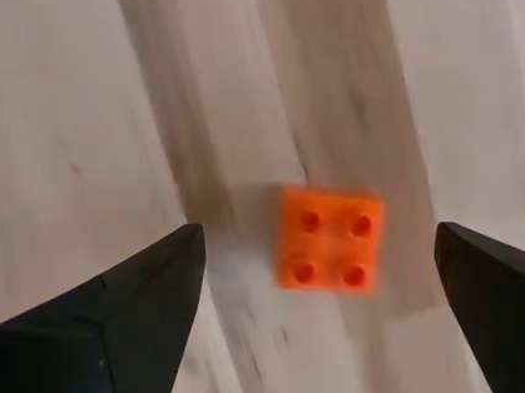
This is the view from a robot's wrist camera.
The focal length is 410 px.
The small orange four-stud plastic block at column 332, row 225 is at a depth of 0.130 meters.
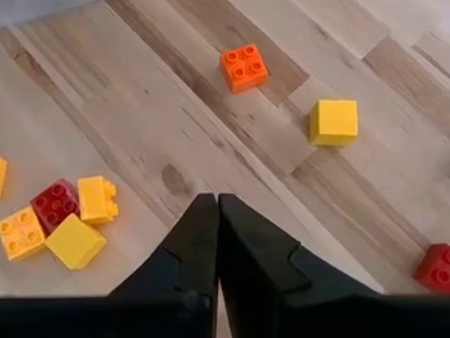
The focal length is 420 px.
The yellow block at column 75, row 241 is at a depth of 0.306 meters.
